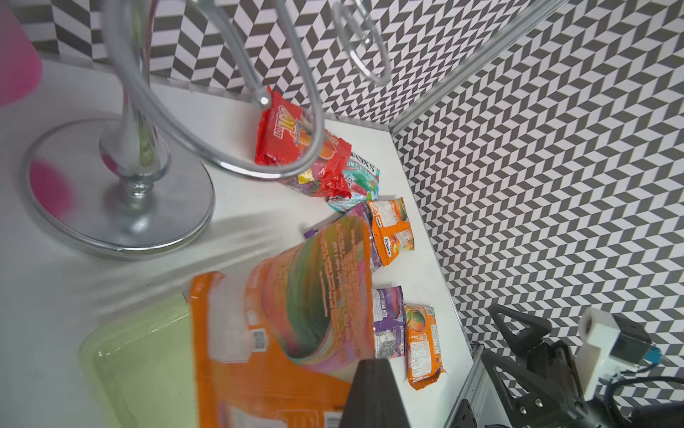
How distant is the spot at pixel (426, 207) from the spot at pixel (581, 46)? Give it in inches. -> roughly 18.7 inches
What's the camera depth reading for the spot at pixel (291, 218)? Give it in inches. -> roughly 16.6 inches
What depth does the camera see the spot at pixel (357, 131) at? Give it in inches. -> roughly 26.4 inches
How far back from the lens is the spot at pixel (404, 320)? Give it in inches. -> roughly 20.5 inches
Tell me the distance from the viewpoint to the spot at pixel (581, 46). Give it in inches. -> roughly 19.8 inches
